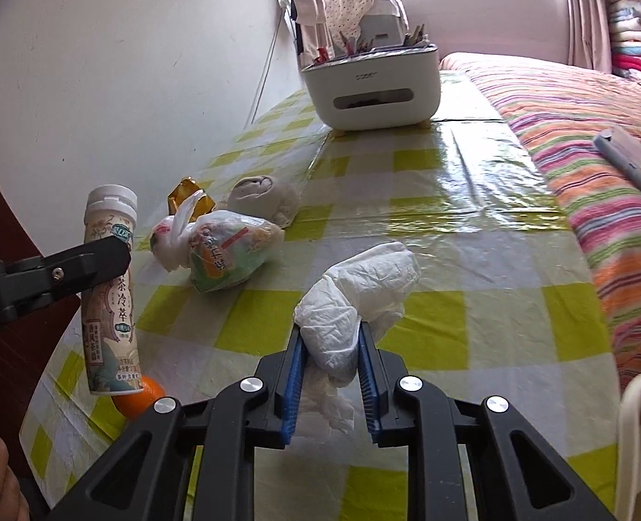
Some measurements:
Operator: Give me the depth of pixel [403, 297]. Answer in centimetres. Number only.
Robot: 12.5
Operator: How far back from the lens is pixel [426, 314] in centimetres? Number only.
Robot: 16.4
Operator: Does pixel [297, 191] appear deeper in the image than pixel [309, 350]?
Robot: Yes
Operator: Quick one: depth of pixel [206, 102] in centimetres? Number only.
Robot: 77.2
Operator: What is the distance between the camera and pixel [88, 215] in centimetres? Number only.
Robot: 10.5
